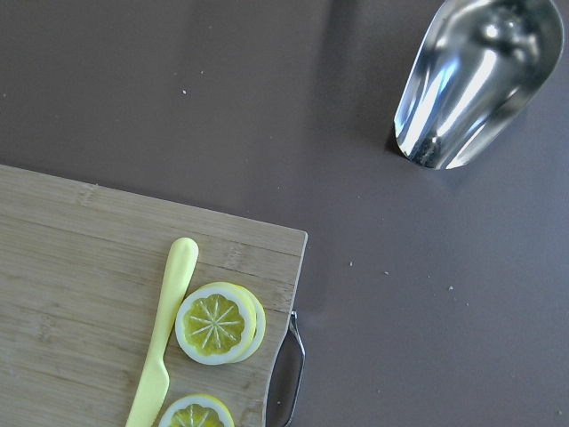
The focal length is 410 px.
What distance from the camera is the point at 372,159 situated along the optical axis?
0.345 metres

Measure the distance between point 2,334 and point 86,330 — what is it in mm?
70

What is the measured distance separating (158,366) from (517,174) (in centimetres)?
32.3

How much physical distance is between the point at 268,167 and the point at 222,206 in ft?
0.167

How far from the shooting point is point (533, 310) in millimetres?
323

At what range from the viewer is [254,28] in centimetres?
36.5

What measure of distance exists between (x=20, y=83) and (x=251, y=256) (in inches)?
10.53

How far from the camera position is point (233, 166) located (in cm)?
35.1

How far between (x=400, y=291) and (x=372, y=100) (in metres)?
0.162

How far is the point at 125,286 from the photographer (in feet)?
1.073

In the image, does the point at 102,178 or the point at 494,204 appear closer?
the point at 494,204

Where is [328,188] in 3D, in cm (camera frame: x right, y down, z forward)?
(3.6, -2.0, 34.4)

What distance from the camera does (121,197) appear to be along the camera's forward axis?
1.107ft

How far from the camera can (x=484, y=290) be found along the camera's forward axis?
1.074ft

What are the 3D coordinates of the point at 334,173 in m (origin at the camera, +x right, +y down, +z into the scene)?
(0.041, -0.032, 0.345)

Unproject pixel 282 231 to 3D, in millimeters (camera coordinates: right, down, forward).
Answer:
(-3, 16, 327)

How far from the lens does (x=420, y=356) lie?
1.065 feet

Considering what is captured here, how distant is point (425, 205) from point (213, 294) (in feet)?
0.604

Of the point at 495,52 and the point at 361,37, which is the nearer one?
the point at 495,52

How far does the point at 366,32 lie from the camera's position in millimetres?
359

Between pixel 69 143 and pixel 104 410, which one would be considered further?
pixel 69 143
